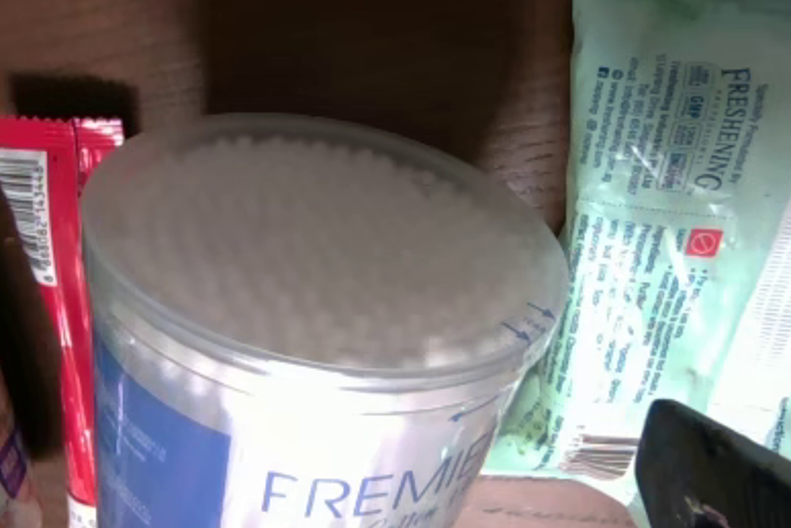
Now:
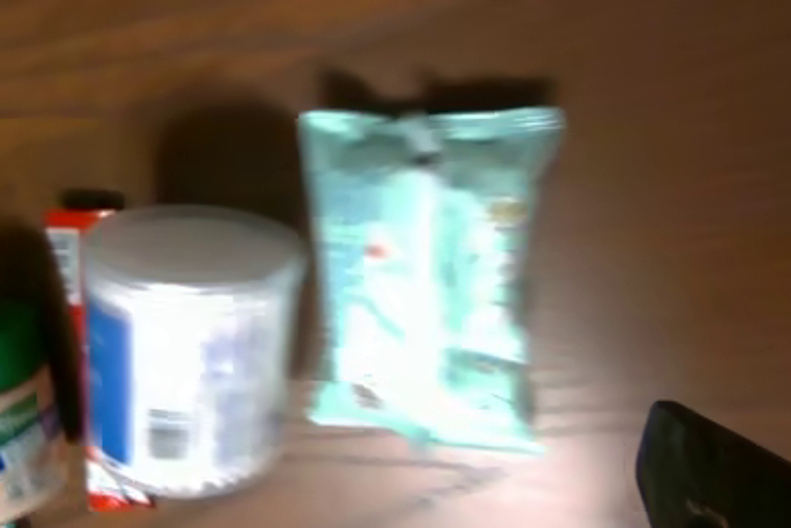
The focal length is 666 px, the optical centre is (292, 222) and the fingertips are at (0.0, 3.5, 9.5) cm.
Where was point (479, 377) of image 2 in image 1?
out of view
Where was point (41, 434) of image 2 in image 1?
out of view
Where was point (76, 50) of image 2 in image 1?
out of view
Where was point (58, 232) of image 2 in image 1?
[6, 154]
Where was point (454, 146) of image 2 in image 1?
out of view
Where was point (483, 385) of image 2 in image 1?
out of view
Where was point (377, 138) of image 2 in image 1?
[732, 1]
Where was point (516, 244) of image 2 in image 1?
out of view
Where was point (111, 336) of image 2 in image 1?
[174, 444]
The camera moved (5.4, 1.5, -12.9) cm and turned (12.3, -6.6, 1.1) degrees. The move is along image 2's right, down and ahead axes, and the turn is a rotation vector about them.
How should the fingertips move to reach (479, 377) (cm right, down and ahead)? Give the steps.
In image 1: out of view, so can't triangulate
Depth ≈ 23.8 cm
Right of the camera = (x − centre x) × depth ÷ focal length = (479 − 292) × 23.8 ÷ 666 = 6.7 cm
Down from the camera = (y − centre y) × depth ÷ focal length = (377 − 222) × 23.8 ÷ 666 = 5.5 cm
Offset = (right, down, depth) − fingertips = (6.7, 5.5, 23.8) − (0.0, 3.5, 9.5) = (6.7, 2.0, 14.3) cm
Between the fingers? no
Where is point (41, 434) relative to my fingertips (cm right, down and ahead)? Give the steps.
In image 1: out of view, so can't triangulate
Depth ≈ 29.1 cm
Right of the camera = (x − centre x) × depth ÷ focal length = (41 − 292) × 29.1 ÷ 666 = -11.0 cm
Down from the camera = (y − centre y) × depth ÷ focal length = (434 − 222) × 29.1 ÷ 666 = 9.3 cm
Offset = (right, down, depth) − fingertips = (-11.0, 9.3, 29.1) − (0.0, 3.5, 9.5) = (-11.0, 5.8, 19.6) cm
Between the fingers? no
